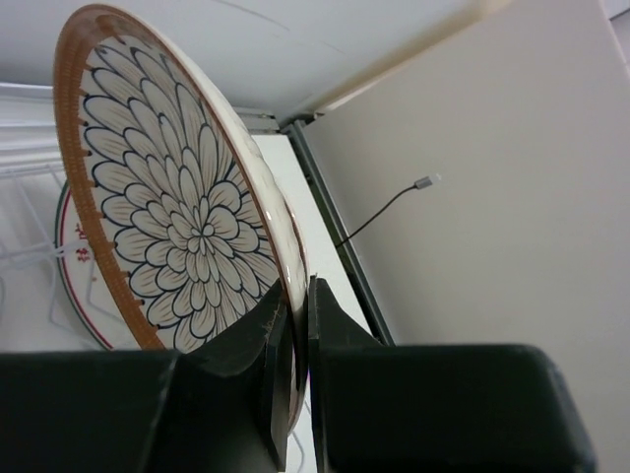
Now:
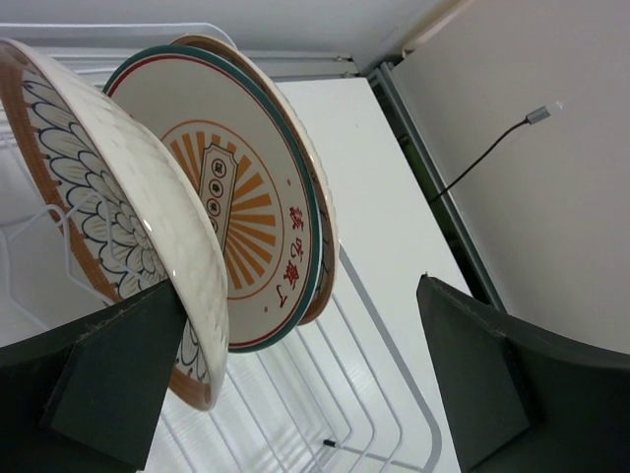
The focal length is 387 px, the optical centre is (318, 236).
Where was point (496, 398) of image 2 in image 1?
on the gripper
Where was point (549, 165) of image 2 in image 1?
[430, 223]
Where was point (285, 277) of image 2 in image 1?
hidden
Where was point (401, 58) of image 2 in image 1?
[312, 119]
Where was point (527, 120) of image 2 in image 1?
[415, 186]
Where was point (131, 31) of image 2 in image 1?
hidden
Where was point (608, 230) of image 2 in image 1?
[472, 278]
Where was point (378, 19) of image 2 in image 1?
[299, 86]
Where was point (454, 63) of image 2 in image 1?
[358, 130]
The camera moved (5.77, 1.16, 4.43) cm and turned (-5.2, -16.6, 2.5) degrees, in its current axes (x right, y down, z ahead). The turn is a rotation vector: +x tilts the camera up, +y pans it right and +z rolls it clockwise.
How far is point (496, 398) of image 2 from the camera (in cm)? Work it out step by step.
Match in image 1: it moves with the camera, so can't triangulate
Estimated depth ≈ 8.6 cm
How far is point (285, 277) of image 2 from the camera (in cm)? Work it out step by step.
Match in image 1: hidden, so can't triangulate
Estimated depth ≈ 23.6 cm
